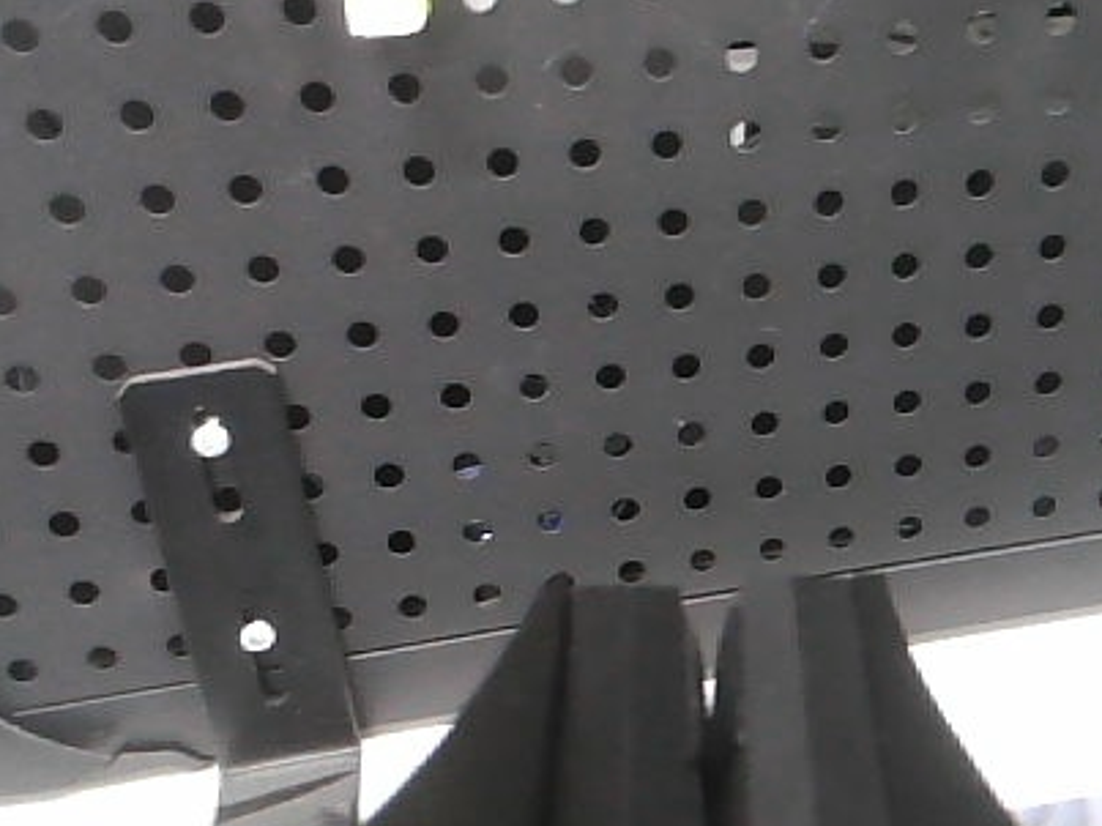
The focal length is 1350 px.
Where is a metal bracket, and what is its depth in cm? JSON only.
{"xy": [211, 444], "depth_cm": 26.8}
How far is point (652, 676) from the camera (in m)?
0.096
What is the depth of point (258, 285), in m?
0.261
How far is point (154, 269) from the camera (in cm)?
25.6
